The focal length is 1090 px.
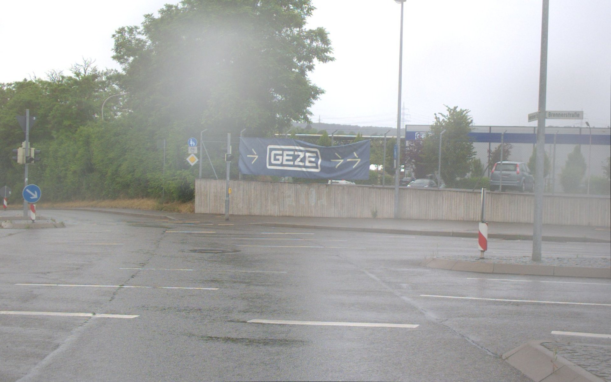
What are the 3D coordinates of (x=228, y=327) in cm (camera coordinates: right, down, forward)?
(-77, 144, 1129)

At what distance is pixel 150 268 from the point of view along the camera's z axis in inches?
737

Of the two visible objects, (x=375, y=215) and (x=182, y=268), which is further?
(x=375, y=215)

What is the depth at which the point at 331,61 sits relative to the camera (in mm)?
50411

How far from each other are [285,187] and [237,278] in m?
26.5

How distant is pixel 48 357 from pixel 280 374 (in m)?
2.16

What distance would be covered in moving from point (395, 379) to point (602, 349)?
204 centimetres

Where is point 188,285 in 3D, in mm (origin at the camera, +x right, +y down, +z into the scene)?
(-1667, 1410, 15767)

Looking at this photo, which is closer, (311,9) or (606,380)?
(606,380)

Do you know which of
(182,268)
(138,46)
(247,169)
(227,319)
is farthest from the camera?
(138,46)

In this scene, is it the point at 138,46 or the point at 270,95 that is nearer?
the point at 270,95

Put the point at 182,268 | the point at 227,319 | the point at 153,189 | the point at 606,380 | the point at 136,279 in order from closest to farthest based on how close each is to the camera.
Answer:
the point at 606,380
the point at 227,319
the point at 136,279
the point at 182,268
the point at 153,189

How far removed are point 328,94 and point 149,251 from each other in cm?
2659

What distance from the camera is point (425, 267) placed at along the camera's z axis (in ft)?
63.3

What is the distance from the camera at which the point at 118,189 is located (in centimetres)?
7208

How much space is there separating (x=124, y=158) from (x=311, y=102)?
25.2 meters

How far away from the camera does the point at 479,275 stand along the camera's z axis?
18.1m

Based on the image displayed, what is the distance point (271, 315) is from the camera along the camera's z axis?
39.7ft

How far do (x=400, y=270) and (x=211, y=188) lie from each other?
28719mm

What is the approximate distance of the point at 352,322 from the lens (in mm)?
11599

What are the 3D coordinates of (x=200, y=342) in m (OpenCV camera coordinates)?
(-0.96, 1.44, 10.22)

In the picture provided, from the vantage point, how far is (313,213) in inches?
1675

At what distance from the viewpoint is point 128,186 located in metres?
69.7
